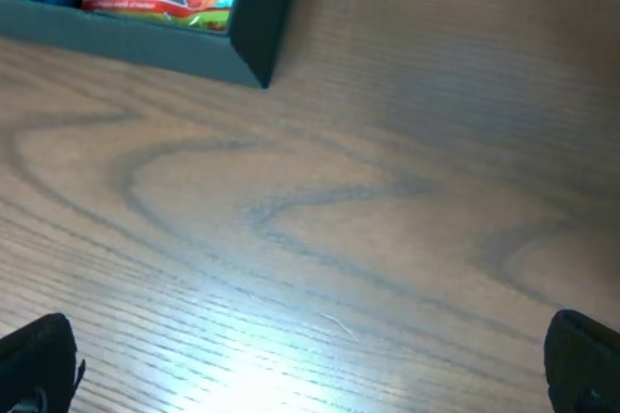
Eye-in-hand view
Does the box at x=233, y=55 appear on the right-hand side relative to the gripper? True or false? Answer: false
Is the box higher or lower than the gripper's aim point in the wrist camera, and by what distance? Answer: It's 2.1cm up.
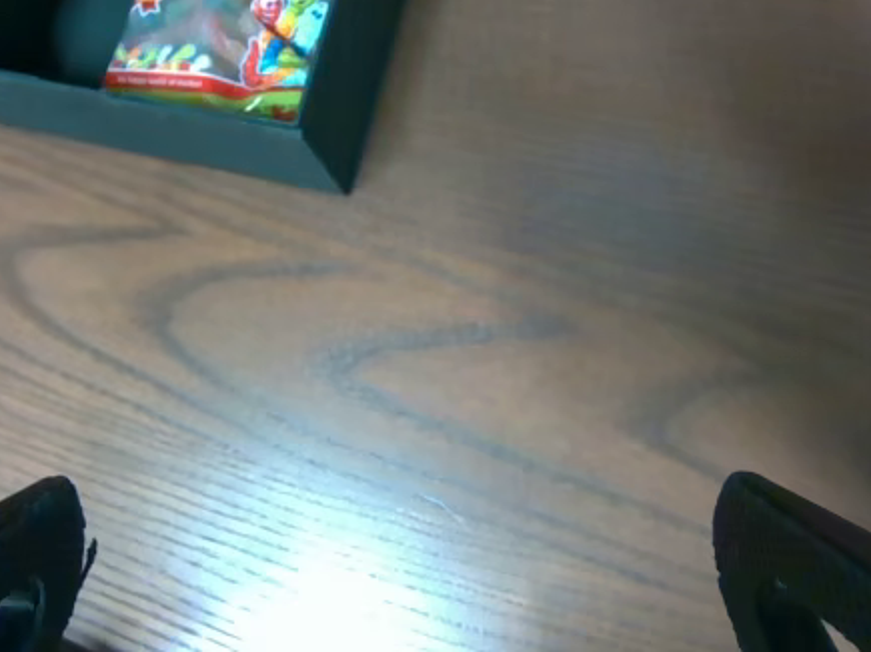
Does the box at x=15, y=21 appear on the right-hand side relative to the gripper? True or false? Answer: false
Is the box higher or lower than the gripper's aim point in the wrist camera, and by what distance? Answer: It's 5.9cm up.
